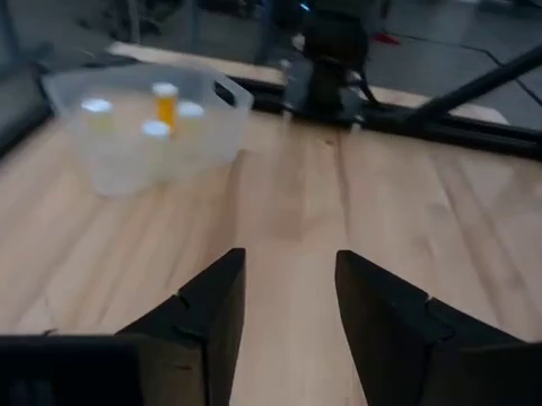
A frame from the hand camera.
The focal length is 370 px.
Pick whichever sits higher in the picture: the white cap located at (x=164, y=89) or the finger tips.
In the picture, the white cap located at (x=164, y=89) appears higher than the finger tips.

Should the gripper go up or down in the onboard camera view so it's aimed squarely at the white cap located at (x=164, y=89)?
The gripper should go up.

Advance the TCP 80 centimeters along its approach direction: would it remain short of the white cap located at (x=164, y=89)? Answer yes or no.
No

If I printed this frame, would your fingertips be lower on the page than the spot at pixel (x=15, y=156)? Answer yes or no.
Yes.

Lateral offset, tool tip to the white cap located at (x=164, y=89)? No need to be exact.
Best guess: 13 centimeters to the left.

